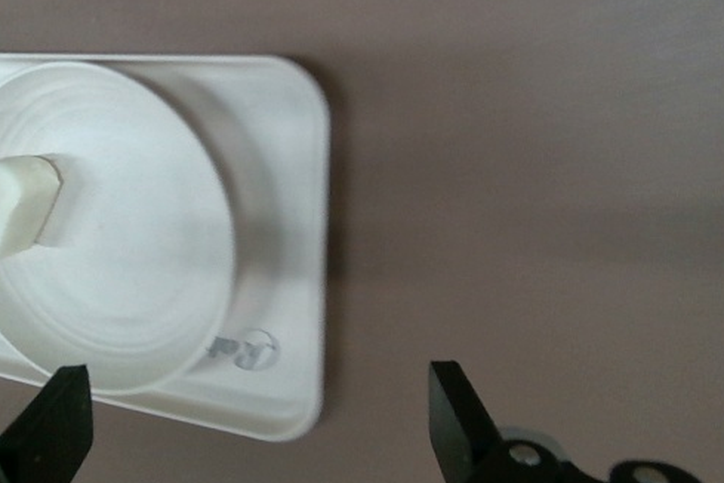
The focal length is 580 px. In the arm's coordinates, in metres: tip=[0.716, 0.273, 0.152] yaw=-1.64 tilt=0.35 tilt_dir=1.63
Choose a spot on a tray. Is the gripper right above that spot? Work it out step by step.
Tray: pixel (292, 178)
Going straight down, the gripper lands at: (371, 233)
Offset right in the image ~ -0.043 m
Offset up in the image ~ 0.028 m
Image right, in the arm's axes = (cos(yaw), sin(yaw)) = (cos(-1.64), sin(-1.64)) = (-0.069, -0.998)
Image up, in the arm's axes = (-sin(yaw), cos(yaw)) = (0.998, -0.069)
Move = offset right * image right + offset up * image up = -0.043 * (-0.069, -0.998) + 0.028 * (0.998, -0.069) = (0.031, 0.041) m
New position = tip + move = (0.716, 0.273) + (0.031, 0.041) = (0.747, 0.314) m
Length of the move = sqrt(0.031**2 + 0.041**2) = 0.051 m
Lined up (within 0.02 m)? 0.051 >= 0.02, so no
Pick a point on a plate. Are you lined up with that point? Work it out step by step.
Plate: pixel (139, 258)
Going straight down, the gripper lands at: (371, 233)
Offset right in the image ~ -0.142 m
Offset up in the image ~ -0.027 m
Image right, in the arm's axes = (cos(yaw), sin(yaw)) = (cos(-1.64), sin(-1.64)) = (-0.069, -0.998)
Image up, in the arm's axes = (-sin(yaw), cos(yaw)) = (0.998, -0.069)
Move = offset right * image right + offset up * image up = -0.142 * (-0.069, -0.998) + (-0.027) * (0.998, -0.069) = (-0.017, 0.144) m
New position = tip + move = (0.716, 0.273) + (-0.017, 0.144) = (0.699, 0.417) m
Length of the move = sqrt((-0.017)**2 + 0.144**2) = 0.145 m
Lined up (within 0.02 m)? 0.145 >= 0.02, so no
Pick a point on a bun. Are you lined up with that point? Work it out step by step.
Bun: pixel (8, 208)
Going straight down, the gripper lands at: (371, 233)
Offset right in the image ~ -0.209 m
Offset up in the image ~ 0.008 m
Image right, in the arm's axes = (cos(yaw), sin(yaw)) = (cos(-1.64), sin(-1.64)) = (-0.069, -0.998)
Image up, in the arm's axes = (-sin(yaw), cos(yaw)) = (0.998, -0.069)
Move = offset right * image right + offset up * image up = -0.209 * (-0.069, -0.998) + 0.008 * (0.998, -0.069) = (0.022, 0.208) m
New position = tip + move = (0.716, 0.273) + (0.022, 0.208) = (0.738, 0.481) m
Length of the move = sqrt(0.022**2 + 0.208**2) = 0.209 m
Lined up (within 0.02 m)? 0.209 >= 0.02, so no
